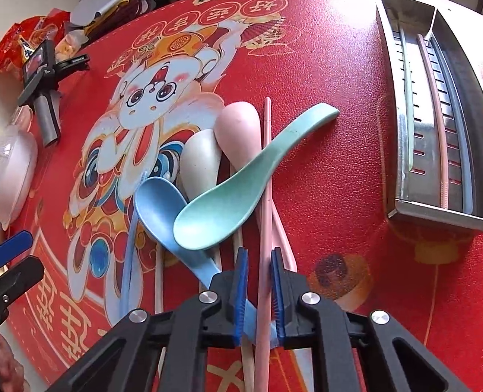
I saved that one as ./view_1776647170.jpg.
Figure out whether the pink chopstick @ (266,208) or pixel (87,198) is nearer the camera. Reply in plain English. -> The pink chopstick @ (266,208) is in front.
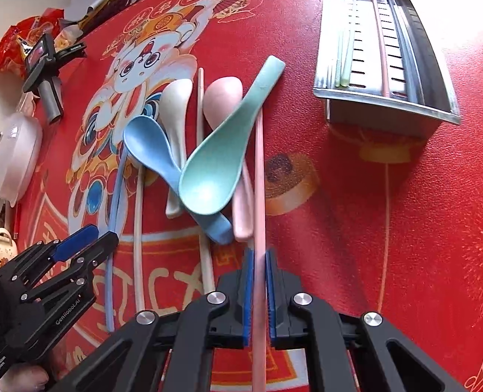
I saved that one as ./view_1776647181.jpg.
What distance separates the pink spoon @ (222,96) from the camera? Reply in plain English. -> The camera is 171 mm from the pink spoon @ (222,96).
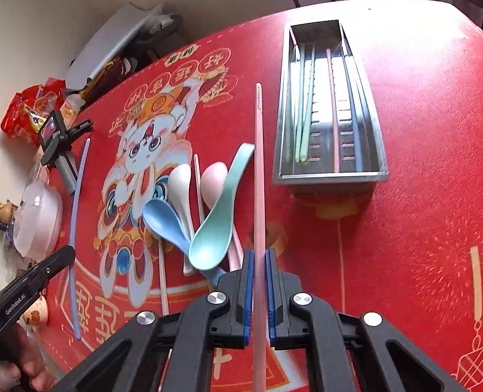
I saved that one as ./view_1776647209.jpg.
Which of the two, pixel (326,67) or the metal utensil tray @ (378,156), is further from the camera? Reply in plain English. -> My answer is pixel (326,67).
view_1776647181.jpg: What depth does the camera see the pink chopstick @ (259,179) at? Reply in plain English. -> The depth is 144 mm.
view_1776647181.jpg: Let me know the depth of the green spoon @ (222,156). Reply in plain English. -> 156 mm, roughly.
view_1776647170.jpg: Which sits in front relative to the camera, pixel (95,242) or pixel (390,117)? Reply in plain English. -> Pixel (390,117) sits closer.
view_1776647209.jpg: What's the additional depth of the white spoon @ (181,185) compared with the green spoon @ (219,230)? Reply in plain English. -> The white spoon @ (181,185) is farther by 48 mm.
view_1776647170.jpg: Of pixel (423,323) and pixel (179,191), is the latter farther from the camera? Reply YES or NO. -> YES
